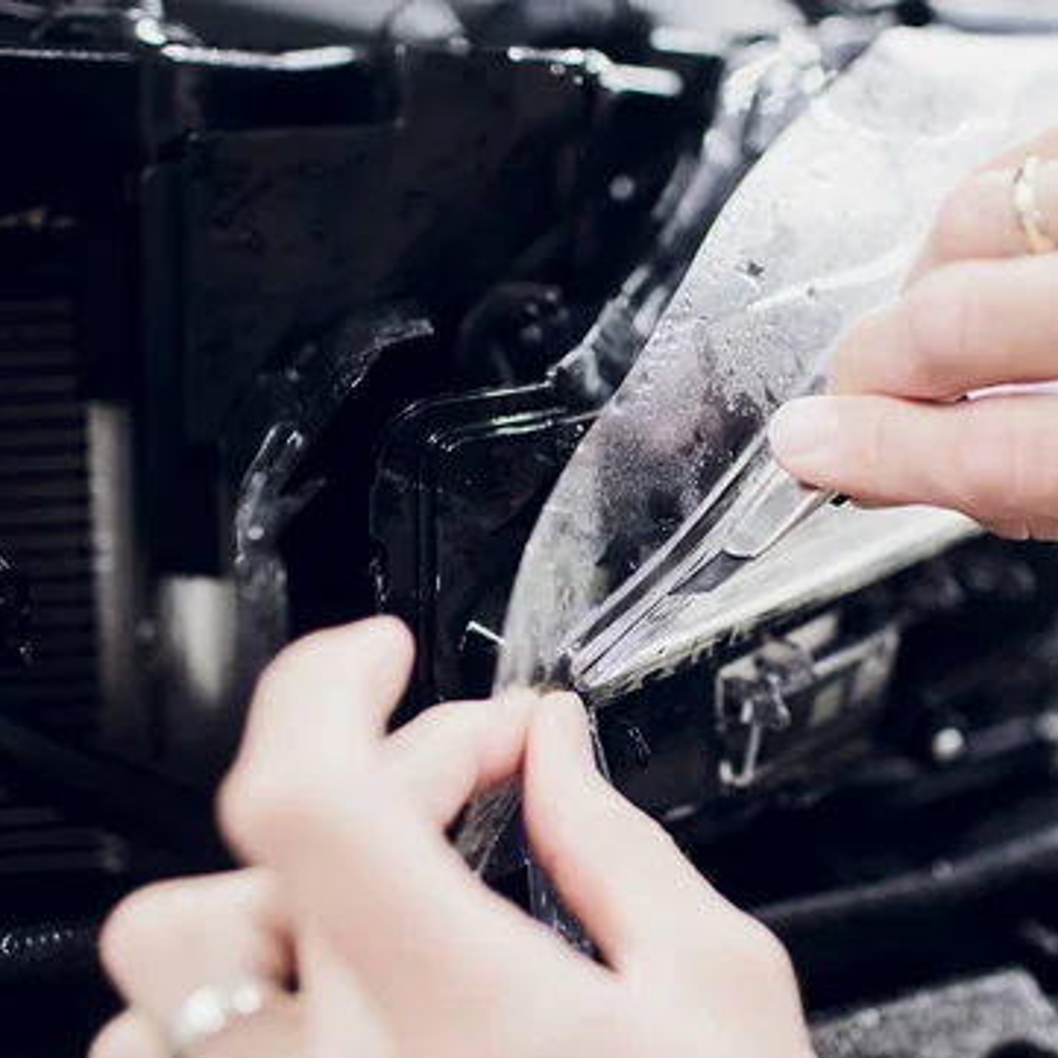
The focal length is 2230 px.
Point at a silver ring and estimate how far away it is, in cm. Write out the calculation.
Position in the image: (212, 1015)
Endpoints: (168, 1044), (268, 986)
Size in the image = sqrt((268 - 168)**2 + (1044 - 986)**2) = 116 px
Real size ~ 2.0 cm
Depth = focal length * real size / size in the image = 2230 * 2.0 / 116 = 38.4 cm
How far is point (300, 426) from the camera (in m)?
0.504
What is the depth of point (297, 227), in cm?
51.5
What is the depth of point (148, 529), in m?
0.535
